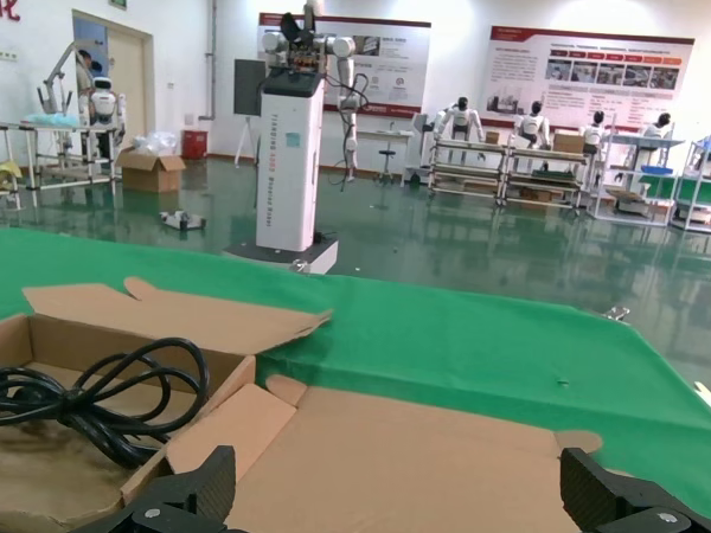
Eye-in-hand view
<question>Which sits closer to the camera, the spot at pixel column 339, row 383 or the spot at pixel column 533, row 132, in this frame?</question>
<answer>The spot at pixel column 339, row 383</answer>
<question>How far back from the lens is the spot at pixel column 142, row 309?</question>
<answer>0.57 m</answer>
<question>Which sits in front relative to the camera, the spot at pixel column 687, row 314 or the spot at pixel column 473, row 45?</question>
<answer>The spot at pixel column 687, row 314</answer>
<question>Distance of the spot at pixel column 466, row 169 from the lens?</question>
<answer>6.02 m</answer>
